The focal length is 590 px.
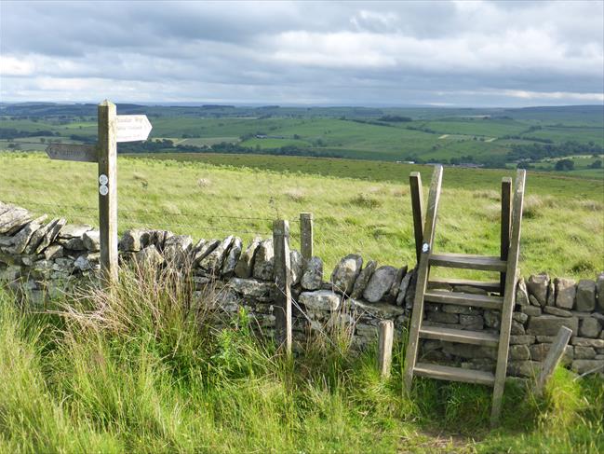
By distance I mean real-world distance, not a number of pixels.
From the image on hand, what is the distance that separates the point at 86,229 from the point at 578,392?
5.40 meters

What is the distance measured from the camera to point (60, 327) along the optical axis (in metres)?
6.24

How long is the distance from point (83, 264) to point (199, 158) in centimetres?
4885

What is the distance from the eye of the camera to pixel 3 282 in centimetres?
691

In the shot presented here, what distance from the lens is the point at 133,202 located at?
16668 mm

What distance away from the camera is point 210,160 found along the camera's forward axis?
5106cm

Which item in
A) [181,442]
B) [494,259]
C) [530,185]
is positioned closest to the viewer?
[181,442]

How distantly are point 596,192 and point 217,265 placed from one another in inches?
1260

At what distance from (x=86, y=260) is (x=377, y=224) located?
8.54 m

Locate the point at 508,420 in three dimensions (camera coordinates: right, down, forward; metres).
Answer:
(1.74, 1.63, 4.96)

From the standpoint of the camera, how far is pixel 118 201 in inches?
649

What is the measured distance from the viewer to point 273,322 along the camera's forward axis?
235 inches

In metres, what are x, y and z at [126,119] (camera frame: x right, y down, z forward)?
(-1.86, -1.13, 6.22)

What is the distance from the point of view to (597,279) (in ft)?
17.6

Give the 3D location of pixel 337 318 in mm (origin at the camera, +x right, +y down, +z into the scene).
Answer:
(335, 864, 5571)

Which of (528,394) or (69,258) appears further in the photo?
(69,258)

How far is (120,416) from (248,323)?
1512 mm

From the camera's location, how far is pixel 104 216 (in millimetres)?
6182

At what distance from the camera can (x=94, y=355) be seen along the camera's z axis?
5260 mm

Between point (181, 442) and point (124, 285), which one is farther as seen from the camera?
point (124, 285)

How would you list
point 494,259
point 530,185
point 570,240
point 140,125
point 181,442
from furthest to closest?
point 530,185
point 570,240
point 140,125
point 494,259
point 181,442

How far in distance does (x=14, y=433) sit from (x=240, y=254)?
2.61 metres

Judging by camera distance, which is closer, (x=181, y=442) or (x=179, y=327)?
(x=181, y=442)
